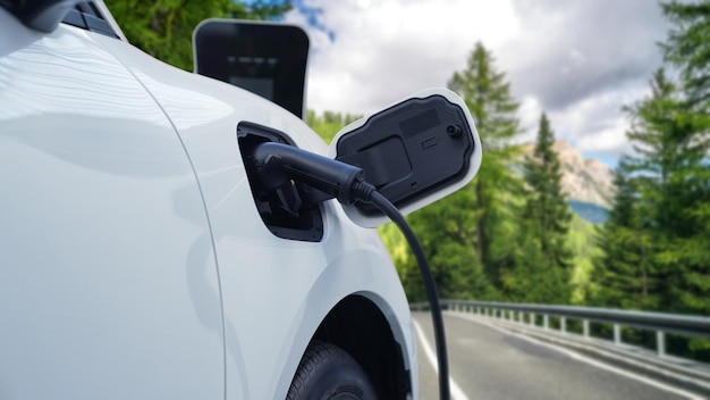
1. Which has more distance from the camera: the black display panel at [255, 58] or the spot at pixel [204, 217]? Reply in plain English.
The black display panel at [255, 58] is further.
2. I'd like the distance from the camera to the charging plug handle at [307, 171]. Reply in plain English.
I'd say 1.34 metres.
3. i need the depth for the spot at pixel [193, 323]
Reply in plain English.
About 1.18 metres from the camera.
